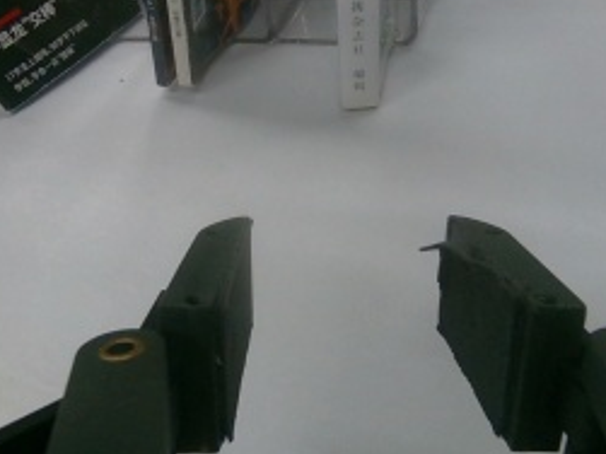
If you stretched a string from the spot at (411,30) straight to the spot at (517,286), how long would it be, in cm? Answer: 22.1
Need depth of the spot at (527,208) from the camera. In cm, please. Answer: 19.3
Say the depth of the spot at (522,100). In cm, please. Answer: 22.7
Straight-line distance, the spot at (230,281) to the spot at (522,100), in cm? Answer: 19.1
Straight-line distance, the spot at (126,8) to the spot at (527,208), in cm? Answer: 26.7
What depth does the camera see the spot at (126,8) at, in cm? Answer: 32.5
